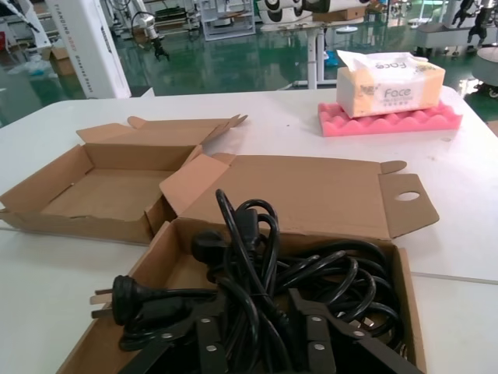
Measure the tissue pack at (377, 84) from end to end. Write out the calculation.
Actual span ≈ 17.0 cm
Endpoints: (337, 83), (441, 86)
Span in pixels = √((441 - 337)² + (86 - 83)²) = 104 px
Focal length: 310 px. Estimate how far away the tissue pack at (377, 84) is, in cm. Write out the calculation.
Depth = focal length × actual span / span in pixels = 310 × 17.0 / 104 = 50.7 cm
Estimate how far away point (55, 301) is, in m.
0.333
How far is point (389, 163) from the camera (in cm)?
44.5
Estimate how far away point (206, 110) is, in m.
0.752
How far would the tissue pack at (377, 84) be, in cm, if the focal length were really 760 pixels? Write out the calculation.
Depth = focal length × actual span / span in pixels = 760 × 17.0 / 104 = 124.2 cm
